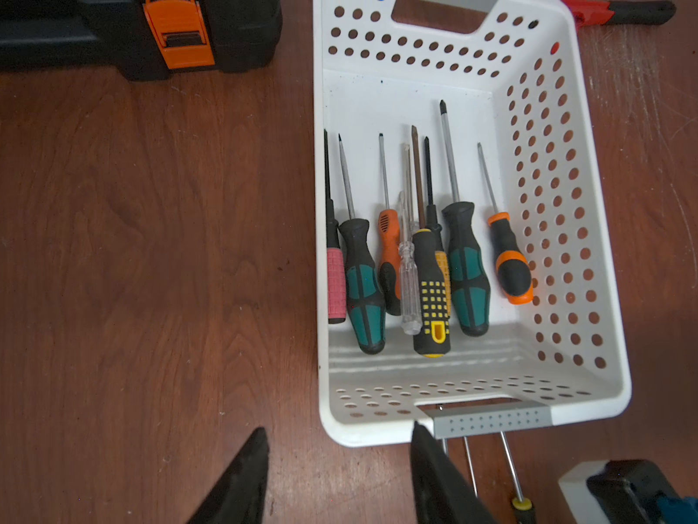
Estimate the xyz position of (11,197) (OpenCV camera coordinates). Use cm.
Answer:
(-25.1, -4.5, 21.3)

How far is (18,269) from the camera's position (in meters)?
0.206

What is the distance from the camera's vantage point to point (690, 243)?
346 millimetres

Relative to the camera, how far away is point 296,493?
21.9 cm

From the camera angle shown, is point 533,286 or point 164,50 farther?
point 533,286

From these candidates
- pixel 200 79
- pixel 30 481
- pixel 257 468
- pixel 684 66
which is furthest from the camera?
pixel 684 66

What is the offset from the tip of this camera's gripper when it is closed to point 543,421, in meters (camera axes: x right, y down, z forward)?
(0.123, 0.038, 0.088)

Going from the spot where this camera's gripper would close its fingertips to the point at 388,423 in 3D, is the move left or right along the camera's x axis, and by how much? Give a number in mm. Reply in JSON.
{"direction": "right", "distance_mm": 24}

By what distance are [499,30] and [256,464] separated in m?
0.331

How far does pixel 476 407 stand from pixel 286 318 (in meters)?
0.149

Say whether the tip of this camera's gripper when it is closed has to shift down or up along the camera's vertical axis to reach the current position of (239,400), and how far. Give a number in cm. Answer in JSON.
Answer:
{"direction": "down", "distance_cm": 4.6}

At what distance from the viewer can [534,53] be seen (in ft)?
0.884

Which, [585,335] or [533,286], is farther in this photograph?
[533,286]

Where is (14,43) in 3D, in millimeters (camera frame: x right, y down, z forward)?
(-213, -130, 185)

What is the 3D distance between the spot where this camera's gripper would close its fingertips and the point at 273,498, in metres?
0.175

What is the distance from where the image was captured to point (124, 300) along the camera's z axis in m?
0.217

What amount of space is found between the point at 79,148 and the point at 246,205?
0.133m

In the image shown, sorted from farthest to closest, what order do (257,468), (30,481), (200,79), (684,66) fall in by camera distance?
(684,66) → (200,79) → (30,481) → (257,468)

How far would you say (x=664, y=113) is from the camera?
0.372m

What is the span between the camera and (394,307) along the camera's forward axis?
9.26 inches

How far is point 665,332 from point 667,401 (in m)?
0.064

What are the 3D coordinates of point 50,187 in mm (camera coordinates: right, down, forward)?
(-228, -53, 220)

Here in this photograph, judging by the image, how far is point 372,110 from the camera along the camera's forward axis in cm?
28.4

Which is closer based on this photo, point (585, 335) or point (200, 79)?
point (585, 335)

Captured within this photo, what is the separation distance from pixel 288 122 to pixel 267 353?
0.190 meters

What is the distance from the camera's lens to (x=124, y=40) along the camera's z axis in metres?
0.202

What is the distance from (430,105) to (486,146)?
69mm
